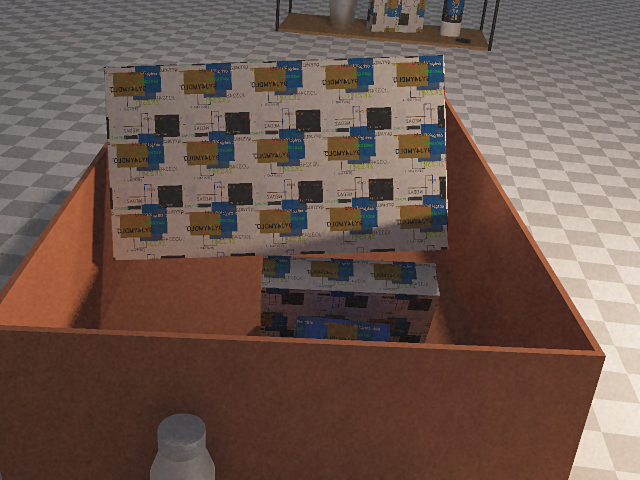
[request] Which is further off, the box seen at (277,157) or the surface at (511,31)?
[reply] The surface at (511,31), by depth.
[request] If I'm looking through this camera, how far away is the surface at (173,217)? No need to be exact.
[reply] 69 cm.
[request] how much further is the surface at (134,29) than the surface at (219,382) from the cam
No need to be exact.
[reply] Close to 153 cm.
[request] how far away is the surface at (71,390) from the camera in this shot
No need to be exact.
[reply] 47 cm.
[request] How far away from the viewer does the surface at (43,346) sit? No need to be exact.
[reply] Close to 45 cm.
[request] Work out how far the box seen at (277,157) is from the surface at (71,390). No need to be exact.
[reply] Roughly 30 cm.
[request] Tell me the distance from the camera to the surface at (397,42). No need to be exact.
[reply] Roughly 208 cm from the viewpoint.
